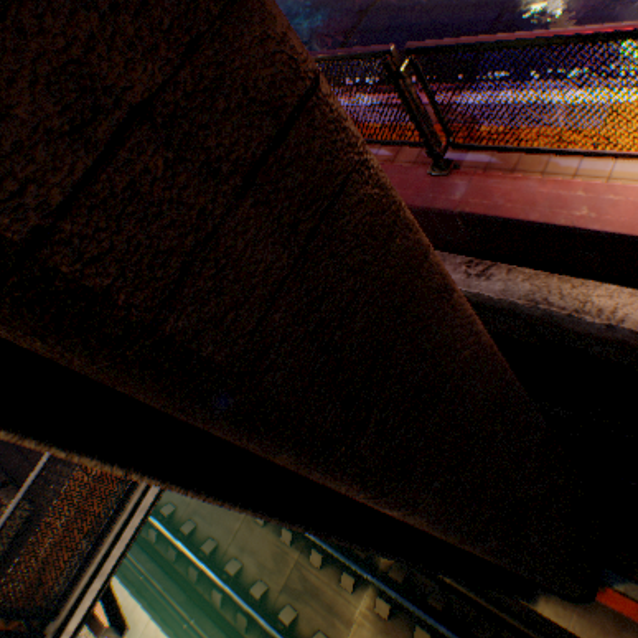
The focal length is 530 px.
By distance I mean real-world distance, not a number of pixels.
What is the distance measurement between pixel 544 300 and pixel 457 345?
1.86 metres

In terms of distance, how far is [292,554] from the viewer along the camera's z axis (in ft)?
43.4

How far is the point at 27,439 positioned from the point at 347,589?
11.4 metres

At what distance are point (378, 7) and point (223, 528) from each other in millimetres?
12996

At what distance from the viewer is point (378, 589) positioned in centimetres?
1178

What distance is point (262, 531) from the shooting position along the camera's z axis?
1397 centimetres

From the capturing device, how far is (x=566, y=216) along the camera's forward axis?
4.02 meters

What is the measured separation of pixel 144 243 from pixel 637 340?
4.11m

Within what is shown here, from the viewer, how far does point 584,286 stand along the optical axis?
4.48 meters

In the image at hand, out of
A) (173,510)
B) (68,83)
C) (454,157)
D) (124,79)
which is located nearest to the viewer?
(68,83)

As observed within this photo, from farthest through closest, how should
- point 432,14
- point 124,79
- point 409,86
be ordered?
point 432,14 → point 409,86 → point 124,79

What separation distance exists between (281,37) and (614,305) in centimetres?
374

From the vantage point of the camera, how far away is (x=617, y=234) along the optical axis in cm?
373

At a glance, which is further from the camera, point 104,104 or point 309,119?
point 309,119

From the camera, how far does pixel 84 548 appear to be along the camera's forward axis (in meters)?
6.30

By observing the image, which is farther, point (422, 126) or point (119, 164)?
point (422, 126)

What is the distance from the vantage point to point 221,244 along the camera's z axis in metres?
1.80

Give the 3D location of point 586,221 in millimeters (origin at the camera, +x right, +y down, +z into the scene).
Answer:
(2086, -765, 3909)

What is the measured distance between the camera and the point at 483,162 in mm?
6077

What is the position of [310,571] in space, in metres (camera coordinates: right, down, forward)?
(-0.13, 5.80, 12.80)

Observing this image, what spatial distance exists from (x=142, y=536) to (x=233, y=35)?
17.0 metres

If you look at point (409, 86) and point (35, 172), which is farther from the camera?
point (409, 86)

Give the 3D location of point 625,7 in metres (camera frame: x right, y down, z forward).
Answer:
(4.01, -4.08, 6.31)
